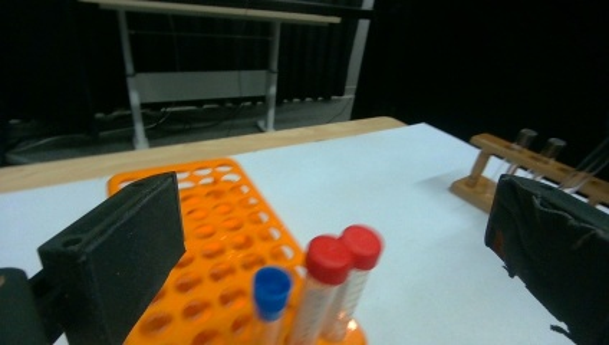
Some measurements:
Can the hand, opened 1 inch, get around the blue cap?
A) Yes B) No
A)

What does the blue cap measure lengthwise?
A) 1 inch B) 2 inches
A)

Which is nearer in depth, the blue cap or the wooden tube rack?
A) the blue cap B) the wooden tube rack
A)

